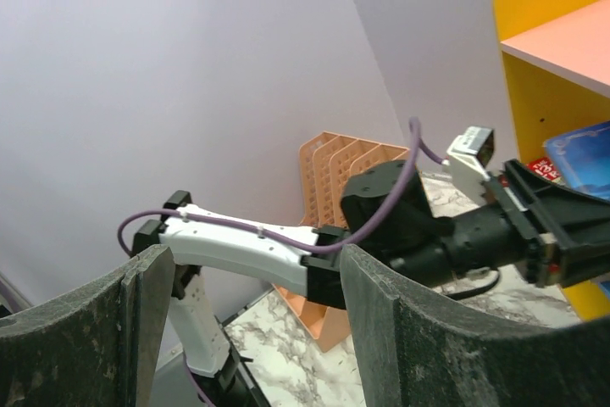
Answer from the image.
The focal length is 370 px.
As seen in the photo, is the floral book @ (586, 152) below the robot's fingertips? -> No.
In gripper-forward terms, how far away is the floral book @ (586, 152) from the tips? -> 16.1 centimeters.
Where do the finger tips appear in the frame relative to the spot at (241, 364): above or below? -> In the frame, the finger tips are above the spot at (241, 364).
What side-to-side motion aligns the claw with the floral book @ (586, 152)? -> For the floral book @ (586, 152): 28.8 centimeters to the right.
